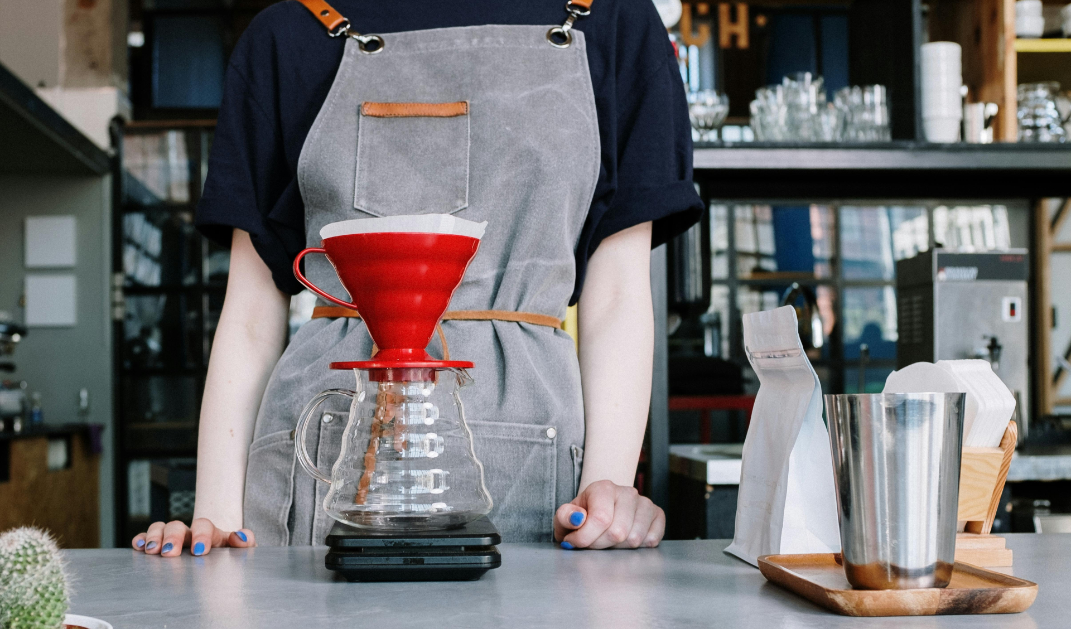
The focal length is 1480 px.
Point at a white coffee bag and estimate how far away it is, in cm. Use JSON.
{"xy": [783, 449], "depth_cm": 138.5}
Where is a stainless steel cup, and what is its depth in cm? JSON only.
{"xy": [897, 485], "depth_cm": 121.0}
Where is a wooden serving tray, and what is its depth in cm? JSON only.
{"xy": [897, 602], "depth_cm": 119.9}
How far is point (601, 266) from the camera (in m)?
1.84
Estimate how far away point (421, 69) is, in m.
1.86
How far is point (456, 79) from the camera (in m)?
1.85
